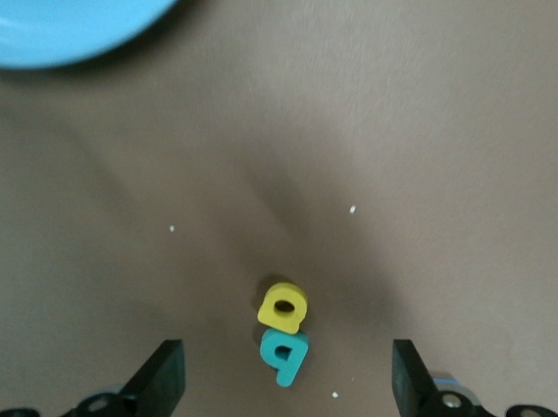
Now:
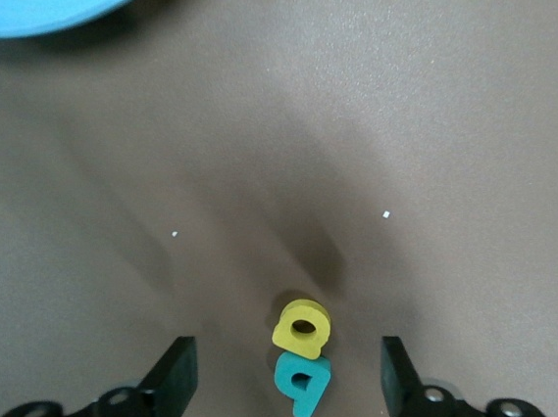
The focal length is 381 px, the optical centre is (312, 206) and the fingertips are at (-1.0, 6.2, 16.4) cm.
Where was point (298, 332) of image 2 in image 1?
[279, 310]
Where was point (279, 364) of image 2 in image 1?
[263, 339]
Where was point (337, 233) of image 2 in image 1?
[312, 226]
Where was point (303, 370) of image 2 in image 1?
[284, 343]
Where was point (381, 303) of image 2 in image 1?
[351, 285]
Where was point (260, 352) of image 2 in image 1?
[247, 329]
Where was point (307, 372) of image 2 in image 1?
[288, 345]
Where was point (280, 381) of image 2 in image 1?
[265, 353]
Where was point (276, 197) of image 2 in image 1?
[259, 195]
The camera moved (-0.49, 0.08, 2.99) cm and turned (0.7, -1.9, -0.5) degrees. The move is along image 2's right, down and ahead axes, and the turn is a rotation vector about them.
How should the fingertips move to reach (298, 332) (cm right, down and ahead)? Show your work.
Match in image 1: (279, 310)
Lens distortion: small
Corrected for the turn = (279, 310) rotated by (-0.7, 1.9, 0.5) degrees = (291, 315)
Parallax in y = 315 - 332 = -17 px
Pixels from centre = 315 - 206 = 109 px
Depth = (focal length · move down - pixels from centre · move ahead) / parallax = (381 · 0.08 - 109 · 2.99) / (-17) = (30.48 - 325.91) / (-17) = -295.43 / (-17) = 17.4 cm
Right of the camera = (x - centre x) · depth / focal length = (298 - 312) · 17.4 / 381 = -0.6 cm
Down from the camera = (y - centre y) · depth / focal length = (332 - 206) · 17.4 / 381 = 5.8 cm
From the fingertips = (right, down, depth) - fingertips = (-0.6, 5.8, 17.4) - (-1.0, 6.2, 16.4) = (0.4, -0.4, 1.0) cm
Between the fingers? maybe
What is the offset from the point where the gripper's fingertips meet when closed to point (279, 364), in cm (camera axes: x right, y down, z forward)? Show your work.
Match in image 1: (263, 339)
Lens distortion: small
Corrected for the turn = (263, 339) rotated by (-0.7, 1.9, 0.5) degrees = (274, 343)
Parallax in y = 343 - 364 = -21 px
Pixels from centre = 343 - 206 = 137 px
Depth = (focal length · move down - pixels from centre · move ahead) / parallax = (381 · 0.08 - 137 · 2.99) / (-21) = (30.48 - 409.63) / (-21) = -379.15 / (-21) = 18.1 cm
Right of the camera = (x - centre x) · depth / focal length = (279 - 312) · 18.1 / 381 = -1.6 cm
Down from the camera = (y - centre y) · depth / focal length = (364 - 206) · 18.1 / 381 = 7.5 cm
From the fingertips = (right, down, depth) - fingertips = (-1.6, 7.5, 18.1) - (-1.0, 6.2, 16.4) = (-0.6, 1.3, 1.7) cm
Between the fingers? no
